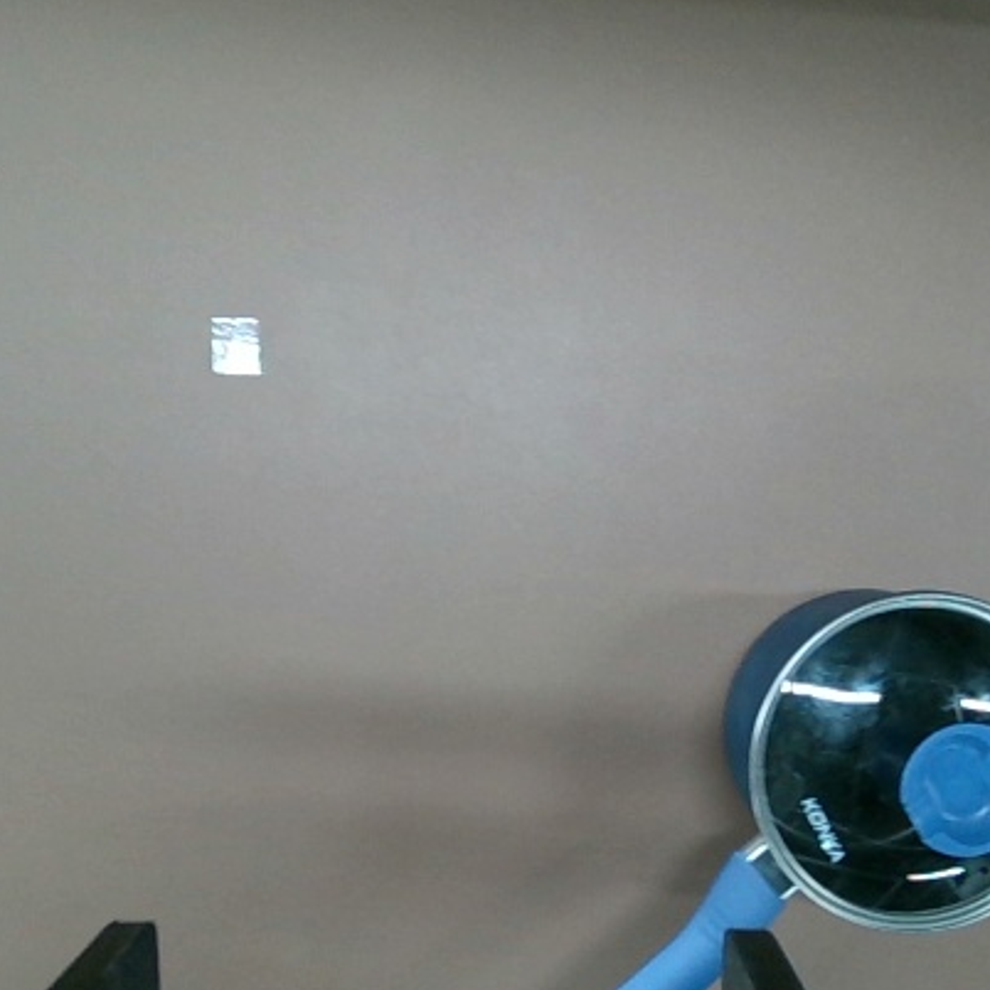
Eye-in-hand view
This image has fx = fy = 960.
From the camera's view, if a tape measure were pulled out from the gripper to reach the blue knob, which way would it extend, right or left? right
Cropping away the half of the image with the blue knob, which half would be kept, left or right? left
